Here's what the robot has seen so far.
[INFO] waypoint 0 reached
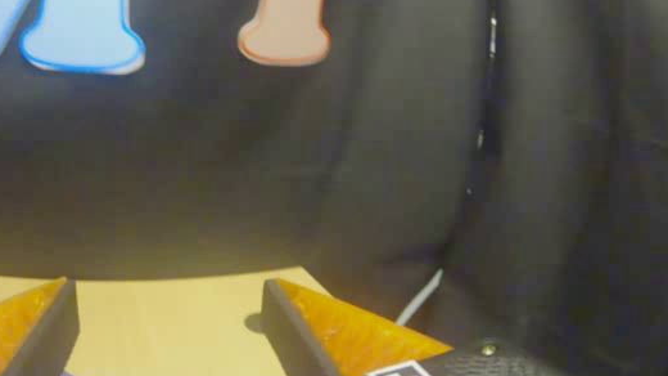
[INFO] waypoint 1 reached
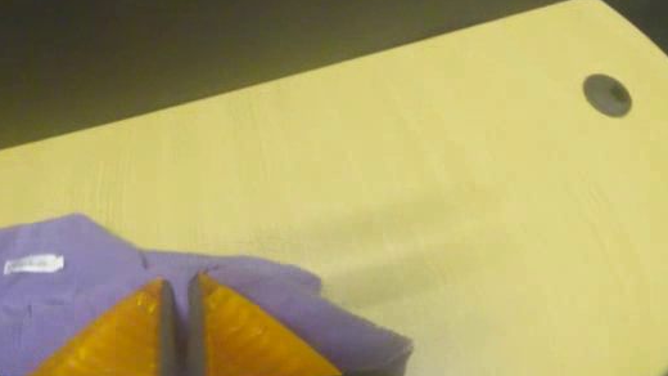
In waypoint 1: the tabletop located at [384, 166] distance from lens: 29 cm
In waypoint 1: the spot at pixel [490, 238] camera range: 26 cm
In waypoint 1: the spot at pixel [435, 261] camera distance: 25 cm
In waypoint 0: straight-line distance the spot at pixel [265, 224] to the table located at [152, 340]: 30 cm
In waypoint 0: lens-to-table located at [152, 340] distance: 43 cm
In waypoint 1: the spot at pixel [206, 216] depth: 28 cm
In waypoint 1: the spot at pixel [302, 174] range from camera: 29 cm
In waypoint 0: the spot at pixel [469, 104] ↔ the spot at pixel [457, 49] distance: 11 cm
